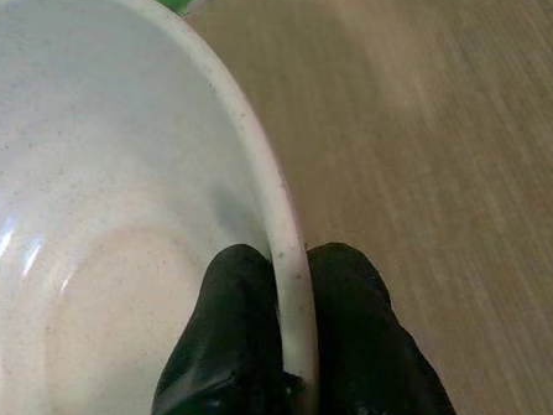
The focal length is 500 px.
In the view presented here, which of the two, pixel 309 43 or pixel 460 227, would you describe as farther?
pixel 309 43

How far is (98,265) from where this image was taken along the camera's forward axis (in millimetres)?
145

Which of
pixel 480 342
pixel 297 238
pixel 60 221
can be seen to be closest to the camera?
pixel 297 238

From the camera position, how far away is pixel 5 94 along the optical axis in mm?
139

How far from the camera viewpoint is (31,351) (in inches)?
5.96

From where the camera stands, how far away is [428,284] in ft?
0.444

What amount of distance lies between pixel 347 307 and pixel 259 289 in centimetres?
1.3

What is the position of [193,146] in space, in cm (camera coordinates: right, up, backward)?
(-2.0, 1.4, -11.7)

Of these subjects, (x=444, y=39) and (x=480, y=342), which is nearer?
(x=480, y=342)

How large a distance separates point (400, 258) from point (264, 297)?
0.077m

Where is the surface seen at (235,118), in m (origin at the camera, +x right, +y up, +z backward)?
(-0.006, 0.013, -0.076)

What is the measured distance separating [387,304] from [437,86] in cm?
9.3

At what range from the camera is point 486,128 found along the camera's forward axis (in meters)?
0.139

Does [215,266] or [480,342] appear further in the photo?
[480,342]

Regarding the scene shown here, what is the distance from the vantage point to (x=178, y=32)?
84 mm

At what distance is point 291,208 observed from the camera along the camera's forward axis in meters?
0.072

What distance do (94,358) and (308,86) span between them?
0.355 feet

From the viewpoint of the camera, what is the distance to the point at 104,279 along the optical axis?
14.3 centimetres

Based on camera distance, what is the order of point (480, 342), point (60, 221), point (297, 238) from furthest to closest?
point (60, 221) → point (480, 342) → point (297, 238)

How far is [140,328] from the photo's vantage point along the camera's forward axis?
13.4 centimetres

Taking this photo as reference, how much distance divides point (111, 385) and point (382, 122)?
110 millimetres

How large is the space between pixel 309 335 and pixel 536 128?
98mm

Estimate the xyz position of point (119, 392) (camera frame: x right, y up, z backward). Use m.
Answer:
(-0.044, -0.051, -0.135)
